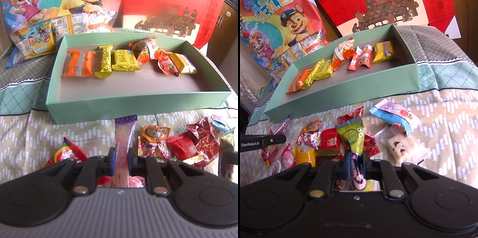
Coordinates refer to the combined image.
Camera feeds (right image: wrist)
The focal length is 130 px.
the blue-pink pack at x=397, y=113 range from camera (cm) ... 19.3
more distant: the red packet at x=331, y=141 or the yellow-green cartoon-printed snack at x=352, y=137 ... red packet
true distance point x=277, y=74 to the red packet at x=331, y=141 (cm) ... 45.9
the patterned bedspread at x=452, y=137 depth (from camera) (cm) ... 16.5
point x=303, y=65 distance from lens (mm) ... 452
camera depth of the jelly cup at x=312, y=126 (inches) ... 10.4
